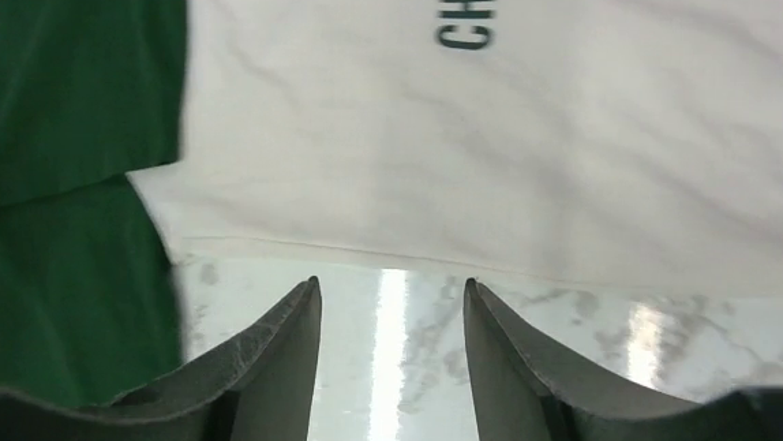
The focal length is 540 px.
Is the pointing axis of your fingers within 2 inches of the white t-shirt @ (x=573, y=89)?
No
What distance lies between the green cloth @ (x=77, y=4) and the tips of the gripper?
14.1 inches
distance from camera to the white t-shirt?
10.6 inches
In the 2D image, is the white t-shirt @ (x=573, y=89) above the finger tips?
Yes
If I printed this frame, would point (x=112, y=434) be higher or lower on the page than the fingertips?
Lower
